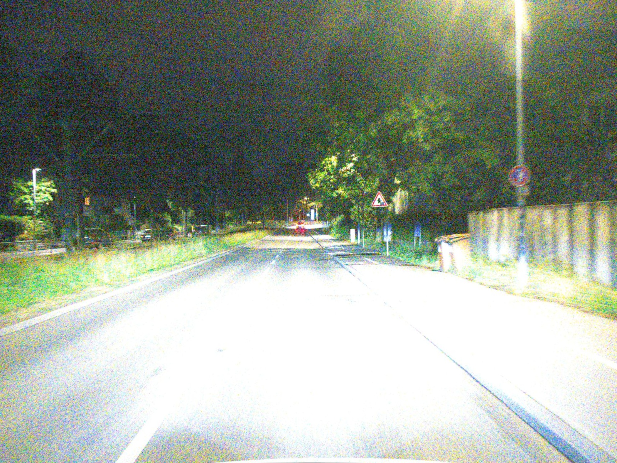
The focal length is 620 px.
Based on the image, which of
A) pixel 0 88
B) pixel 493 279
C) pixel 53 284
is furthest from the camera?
pixel 0 88

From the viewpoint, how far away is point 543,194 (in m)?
24.1

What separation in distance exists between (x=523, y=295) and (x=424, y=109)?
11213 mm

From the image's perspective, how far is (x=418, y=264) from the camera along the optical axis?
977 inches

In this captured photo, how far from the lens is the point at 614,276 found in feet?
36.0

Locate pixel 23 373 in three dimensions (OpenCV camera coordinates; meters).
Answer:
(-3.03, 1.43, 6.62)

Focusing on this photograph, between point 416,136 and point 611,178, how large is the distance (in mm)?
9650

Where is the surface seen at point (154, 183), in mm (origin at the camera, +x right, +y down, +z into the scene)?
(-15181, -4509, 61475)

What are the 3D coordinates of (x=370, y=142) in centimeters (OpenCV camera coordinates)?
(251, -344, 2514)

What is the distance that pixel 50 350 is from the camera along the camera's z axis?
25.9 ft

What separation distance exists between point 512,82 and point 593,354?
630 inches

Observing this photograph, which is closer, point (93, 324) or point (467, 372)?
point (467, 372)

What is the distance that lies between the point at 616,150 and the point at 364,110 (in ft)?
35.7

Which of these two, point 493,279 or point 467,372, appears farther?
point 493,279

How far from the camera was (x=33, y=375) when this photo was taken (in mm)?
6523

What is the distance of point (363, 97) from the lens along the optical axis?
2651 cm

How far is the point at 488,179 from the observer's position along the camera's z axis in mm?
24210

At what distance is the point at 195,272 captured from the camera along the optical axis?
22.5m

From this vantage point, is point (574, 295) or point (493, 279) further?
point (493, 279)

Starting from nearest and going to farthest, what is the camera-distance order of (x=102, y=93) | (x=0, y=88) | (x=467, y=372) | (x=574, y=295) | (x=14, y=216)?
(x=467, y=372) → (x=574, y=295) → (x=0, y=88) → (x=102, y=93) → (x=14, y=216)

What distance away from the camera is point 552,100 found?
21.2m

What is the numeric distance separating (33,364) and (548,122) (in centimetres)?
2123

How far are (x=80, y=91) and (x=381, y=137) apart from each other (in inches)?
988
